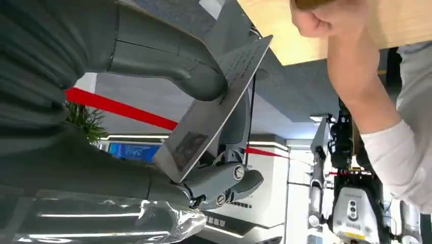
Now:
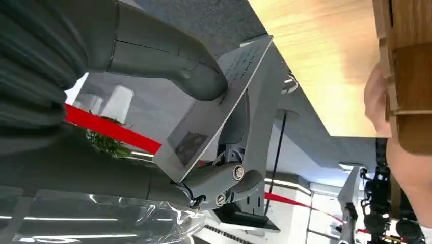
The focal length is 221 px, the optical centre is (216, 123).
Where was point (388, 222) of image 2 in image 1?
[350, 157]
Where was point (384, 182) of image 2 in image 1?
[346, 123]
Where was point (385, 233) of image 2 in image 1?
[348, 166]
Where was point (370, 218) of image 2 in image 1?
[335, 155]
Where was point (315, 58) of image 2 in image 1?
out of view
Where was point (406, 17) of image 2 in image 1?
out of view
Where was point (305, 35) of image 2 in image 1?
out of view
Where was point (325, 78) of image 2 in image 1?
out of view
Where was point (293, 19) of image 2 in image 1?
out of view
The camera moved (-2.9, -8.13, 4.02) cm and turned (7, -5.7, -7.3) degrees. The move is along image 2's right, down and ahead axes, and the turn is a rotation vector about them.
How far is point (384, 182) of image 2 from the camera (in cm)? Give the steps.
Match in image 1: (346, 123)
Lens distortion: small
Corrected for the turn = (346, 123) rotated by (-7, 5.7, 7.3) degrees = (376, 170)
Parallax in y = 170 - 182 = -12 px
Pixels from centre = 170 - 123 = 47 px
Depth = (focal length * move down - pixels from centre * move ahead) / parallax = (221 * (-8.13) - 47 * 4.02) / (-12) = (-1796.73 - 188.94) / (-12) = -1985.67 / (-12) = 165.5 cm
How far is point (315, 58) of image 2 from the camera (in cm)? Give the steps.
Match in image 1: out of view, so can't triangulate
Depth by eye: about 28.8 cm
